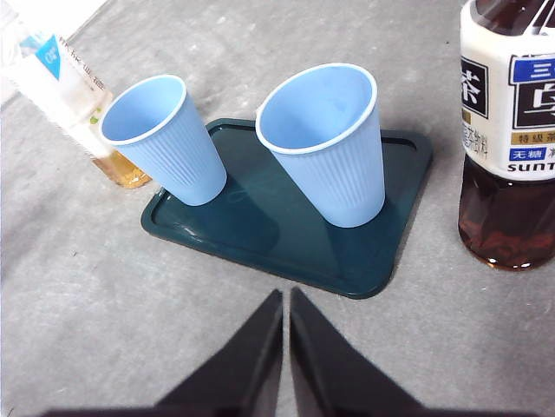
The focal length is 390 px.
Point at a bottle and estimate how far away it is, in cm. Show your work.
Position in the image: (41, 64)
Endpoints: (49, 118), (91, 74)
Size in pixels = sqrt((91 - 49)^2 + (118 - 74)^2) = 61 px
True size: about 5.7 cm
Depth = focal length * true size / size in pixels = 390 * 5.7 / 61 = 36.4 cm
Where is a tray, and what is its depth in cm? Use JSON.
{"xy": [261, 225], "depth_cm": 34.9}
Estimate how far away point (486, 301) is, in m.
0.253
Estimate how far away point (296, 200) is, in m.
0.352
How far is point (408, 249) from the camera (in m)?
0.292
